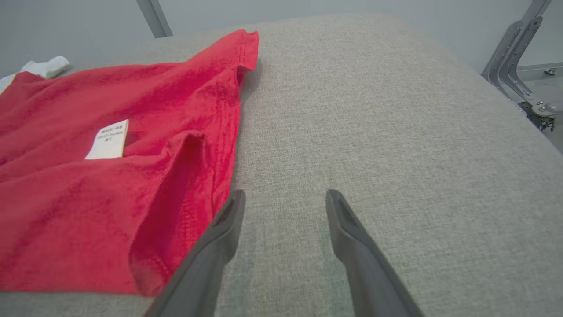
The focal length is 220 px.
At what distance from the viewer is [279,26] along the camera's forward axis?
0.292 meters

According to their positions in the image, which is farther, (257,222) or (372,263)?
(257,222)

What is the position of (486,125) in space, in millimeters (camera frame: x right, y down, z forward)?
(158, -39, 161)

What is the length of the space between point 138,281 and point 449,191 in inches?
6.95

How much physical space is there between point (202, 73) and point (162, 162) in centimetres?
8.7

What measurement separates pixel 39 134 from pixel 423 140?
11.20 inches

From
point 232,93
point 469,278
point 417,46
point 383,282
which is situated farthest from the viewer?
point 417,46

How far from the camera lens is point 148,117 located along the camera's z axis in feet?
0.548

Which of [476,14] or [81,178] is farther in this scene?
[476,14]

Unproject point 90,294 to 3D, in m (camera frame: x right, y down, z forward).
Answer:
(-0.097, 0.061, 0.107)

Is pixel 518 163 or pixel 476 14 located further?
pixel 476 14

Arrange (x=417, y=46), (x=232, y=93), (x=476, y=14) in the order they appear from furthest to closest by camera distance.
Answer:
(x=476, y=14) → (x=417, y=46) → (x=232, y=93)

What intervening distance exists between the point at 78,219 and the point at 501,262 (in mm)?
222

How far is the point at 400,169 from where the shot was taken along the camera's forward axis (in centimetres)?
13.7

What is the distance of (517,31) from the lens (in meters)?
0.547

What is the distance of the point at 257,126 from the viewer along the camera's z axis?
0.162m

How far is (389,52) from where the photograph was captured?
0.228m

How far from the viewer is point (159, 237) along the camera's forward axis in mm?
113

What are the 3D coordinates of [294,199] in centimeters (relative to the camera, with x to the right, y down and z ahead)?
(0.8, 1.3, 12.5)

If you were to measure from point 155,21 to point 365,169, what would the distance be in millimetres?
691

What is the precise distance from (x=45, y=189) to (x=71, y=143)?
45 millimetres

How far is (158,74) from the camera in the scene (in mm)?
192

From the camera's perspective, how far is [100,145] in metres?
0.145
